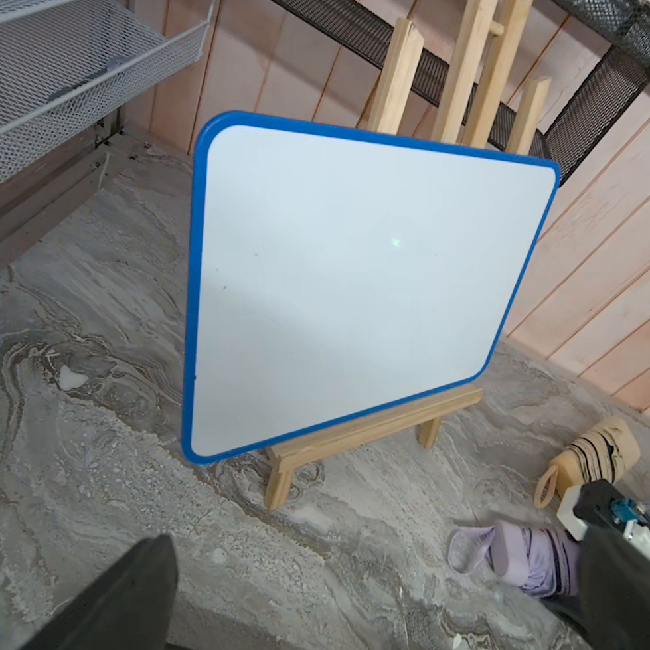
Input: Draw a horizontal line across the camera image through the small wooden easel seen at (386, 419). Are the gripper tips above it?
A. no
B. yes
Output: A
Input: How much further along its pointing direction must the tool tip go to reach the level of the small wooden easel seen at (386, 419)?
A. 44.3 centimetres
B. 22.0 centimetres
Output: B
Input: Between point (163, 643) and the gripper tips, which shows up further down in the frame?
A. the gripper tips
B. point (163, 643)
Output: B
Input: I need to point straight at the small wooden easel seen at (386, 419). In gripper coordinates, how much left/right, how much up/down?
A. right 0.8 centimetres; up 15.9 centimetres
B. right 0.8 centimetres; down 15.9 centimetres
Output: B
